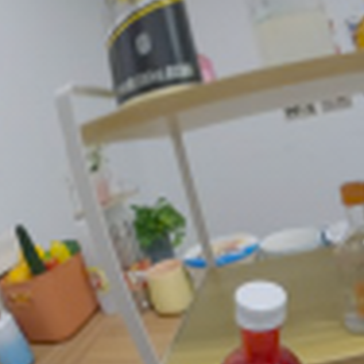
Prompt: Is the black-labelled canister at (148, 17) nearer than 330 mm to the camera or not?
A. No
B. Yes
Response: B

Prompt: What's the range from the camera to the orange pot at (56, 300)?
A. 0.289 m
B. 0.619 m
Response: B

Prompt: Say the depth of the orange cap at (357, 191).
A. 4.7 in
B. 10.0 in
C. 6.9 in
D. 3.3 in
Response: C

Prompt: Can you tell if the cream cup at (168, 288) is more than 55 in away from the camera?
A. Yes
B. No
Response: B

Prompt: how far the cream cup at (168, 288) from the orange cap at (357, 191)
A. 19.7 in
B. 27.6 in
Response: A

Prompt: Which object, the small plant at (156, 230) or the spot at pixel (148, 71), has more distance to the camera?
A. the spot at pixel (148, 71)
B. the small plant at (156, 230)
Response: B

